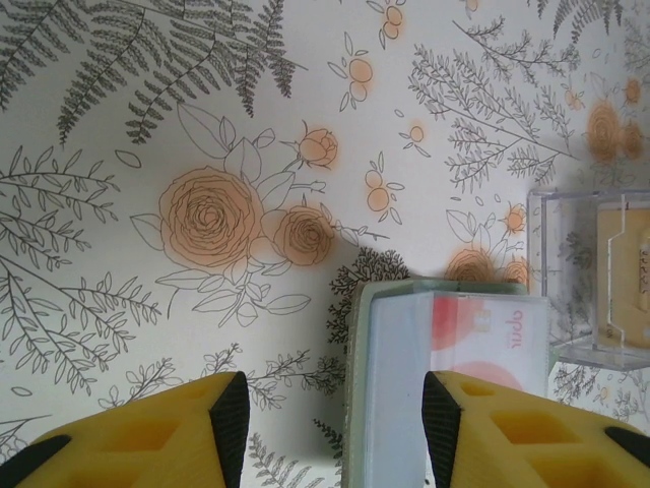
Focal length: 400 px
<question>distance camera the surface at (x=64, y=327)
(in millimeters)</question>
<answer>approx. 133 mm</answer>
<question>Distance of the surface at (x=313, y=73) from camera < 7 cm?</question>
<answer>no</answer>
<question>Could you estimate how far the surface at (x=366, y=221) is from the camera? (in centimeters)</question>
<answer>approx. 19 cm</answer>
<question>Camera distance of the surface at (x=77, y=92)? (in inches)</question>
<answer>approx. 5 in</answer>
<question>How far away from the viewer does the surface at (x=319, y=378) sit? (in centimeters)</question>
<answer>approx. 18 cm</answer>
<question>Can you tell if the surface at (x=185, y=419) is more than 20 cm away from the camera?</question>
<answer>no</answer>
